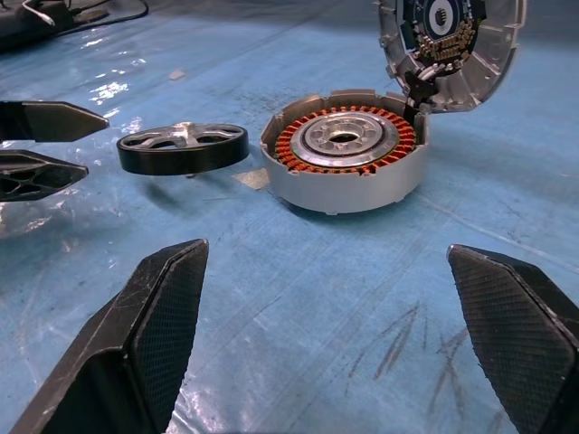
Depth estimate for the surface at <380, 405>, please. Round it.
Looks like 12 centimetres.
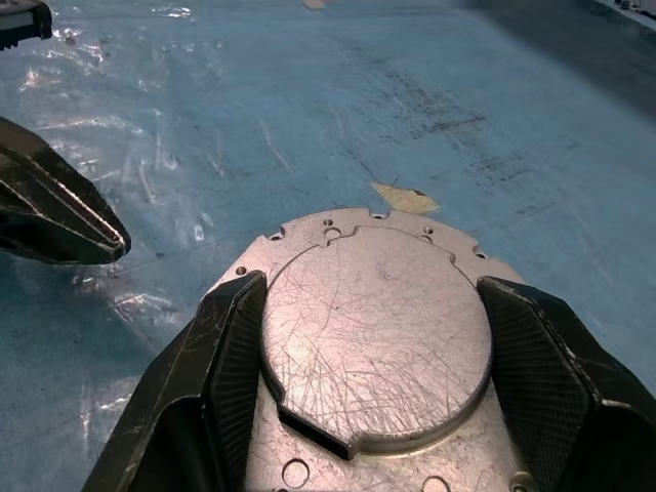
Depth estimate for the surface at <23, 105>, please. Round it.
Looks like 19 centimetres.
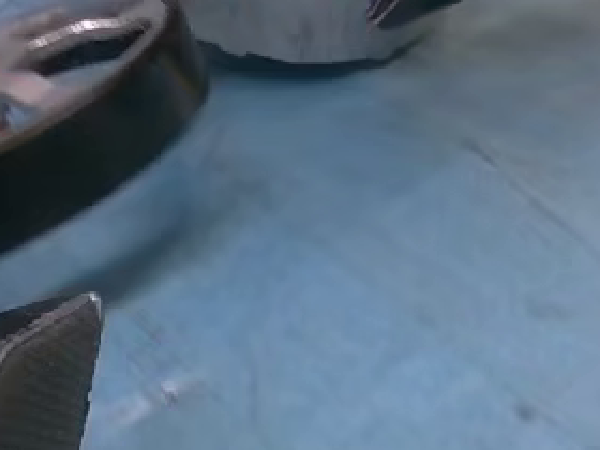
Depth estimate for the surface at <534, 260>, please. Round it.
Looks like 15 centimetres.
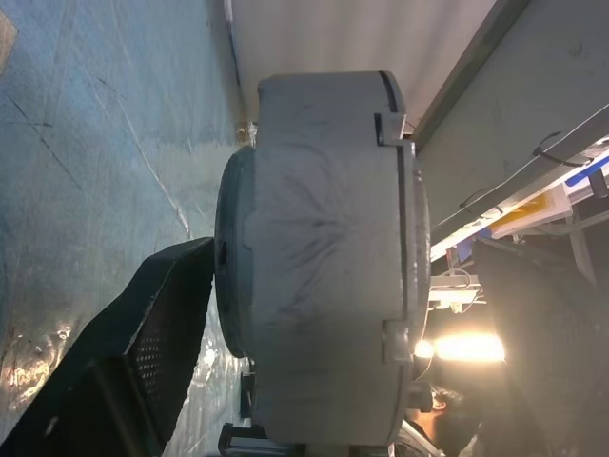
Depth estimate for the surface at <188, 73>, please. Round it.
Looks like 32 centimetres.
